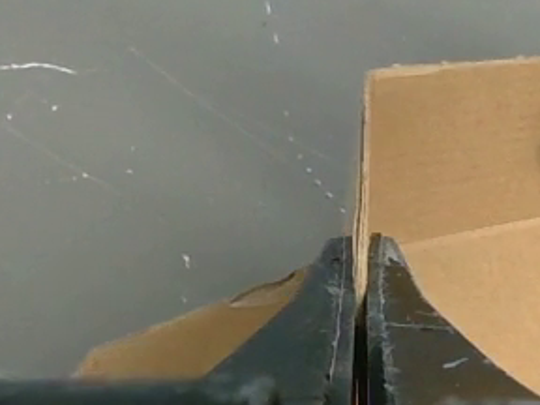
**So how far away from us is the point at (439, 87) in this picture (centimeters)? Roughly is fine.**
Roughly 14 centimeters.

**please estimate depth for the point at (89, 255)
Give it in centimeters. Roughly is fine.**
It's about 35 centimeters away.

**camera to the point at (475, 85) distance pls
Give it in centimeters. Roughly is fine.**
About 15 centimeters from the camera.

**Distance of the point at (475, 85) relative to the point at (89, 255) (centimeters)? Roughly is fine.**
24 centimeters

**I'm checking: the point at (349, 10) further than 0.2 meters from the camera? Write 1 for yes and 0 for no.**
1

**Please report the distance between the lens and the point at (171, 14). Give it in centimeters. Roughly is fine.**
It's roughly 42 centimeters from the lens.

